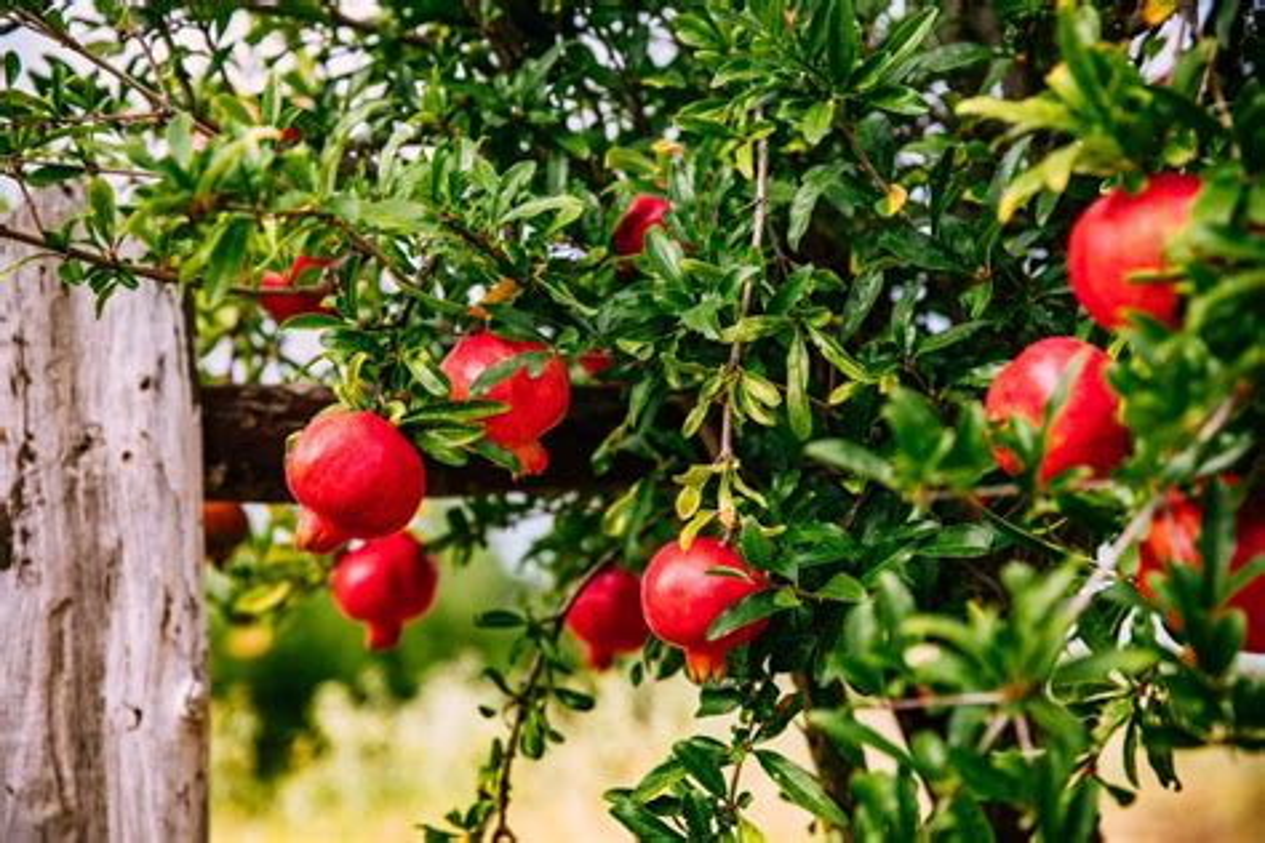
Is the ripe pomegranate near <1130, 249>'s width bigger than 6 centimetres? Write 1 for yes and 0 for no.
1
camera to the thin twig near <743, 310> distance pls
Close to 129 centimetres.
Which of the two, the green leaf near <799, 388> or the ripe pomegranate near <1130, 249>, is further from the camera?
Looks like the green leaf.
